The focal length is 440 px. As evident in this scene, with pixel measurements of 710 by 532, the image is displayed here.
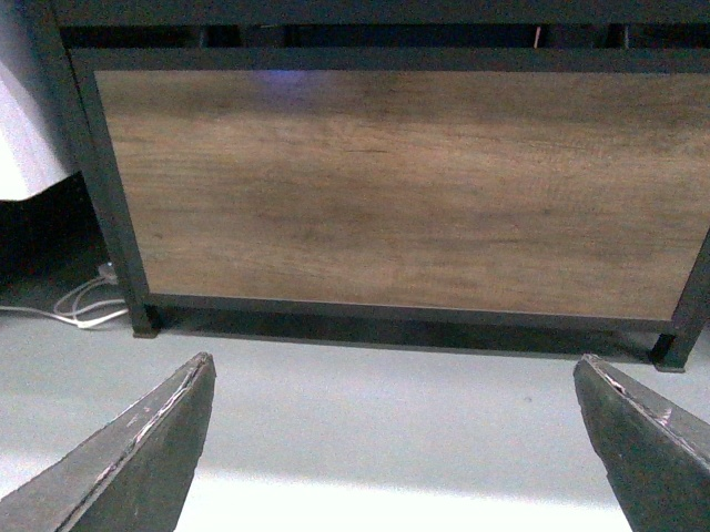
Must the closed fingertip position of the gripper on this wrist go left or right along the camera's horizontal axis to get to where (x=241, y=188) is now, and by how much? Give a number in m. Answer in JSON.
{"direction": "left", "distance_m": 0.179}

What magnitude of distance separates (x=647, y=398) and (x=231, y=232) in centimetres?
68.4

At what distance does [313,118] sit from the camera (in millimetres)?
599

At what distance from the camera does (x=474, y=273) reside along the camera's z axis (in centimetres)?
71.2

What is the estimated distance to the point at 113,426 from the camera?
0.240 ft

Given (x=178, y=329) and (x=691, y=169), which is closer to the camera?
(x=691, y=169)

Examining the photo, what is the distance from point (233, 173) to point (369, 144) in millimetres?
207

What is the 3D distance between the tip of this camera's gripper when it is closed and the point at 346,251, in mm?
613

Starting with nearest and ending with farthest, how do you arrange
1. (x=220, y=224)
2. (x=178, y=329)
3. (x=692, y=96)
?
1. (x=692, y=96)
2. (x=220, y=224)
3. (x=178, y=329)

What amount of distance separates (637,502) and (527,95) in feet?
1.90

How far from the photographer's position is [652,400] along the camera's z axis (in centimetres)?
8.0

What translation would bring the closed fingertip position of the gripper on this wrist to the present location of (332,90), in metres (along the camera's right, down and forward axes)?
(-0.038, -0.261, 0.478)

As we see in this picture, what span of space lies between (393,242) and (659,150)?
1.254 feet

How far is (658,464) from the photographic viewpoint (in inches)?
2.96

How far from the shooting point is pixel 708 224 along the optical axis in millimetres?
632

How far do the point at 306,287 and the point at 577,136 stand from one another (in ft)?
1.53

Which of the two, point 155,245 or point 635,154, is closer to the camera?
point 635,154

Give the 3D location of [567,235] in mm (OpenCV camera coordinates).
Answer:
(319, -54, 662)

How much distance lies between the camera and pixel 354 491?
2.013 ft

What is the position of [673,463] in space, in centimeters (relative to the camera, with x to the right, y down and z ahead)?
(5.2, 3.2, 7.2)

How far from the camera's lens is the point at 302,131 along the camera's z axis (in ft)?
2.00

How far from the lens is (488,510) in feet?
1.92

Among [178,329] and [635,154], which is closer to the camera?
[635,154]

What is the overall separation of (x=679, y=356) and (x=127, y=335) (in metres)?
1.02

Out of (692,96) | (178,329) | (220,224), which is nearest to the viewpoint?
(692,96)

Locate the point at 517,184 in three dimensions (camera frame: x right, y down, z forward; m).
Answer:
(0.230, -0.124, 0.625)

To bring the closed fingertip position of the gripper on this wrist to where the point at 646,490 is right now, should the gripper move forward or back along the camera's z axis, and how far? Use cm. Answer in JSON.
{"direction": "back", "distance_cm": 2.2}
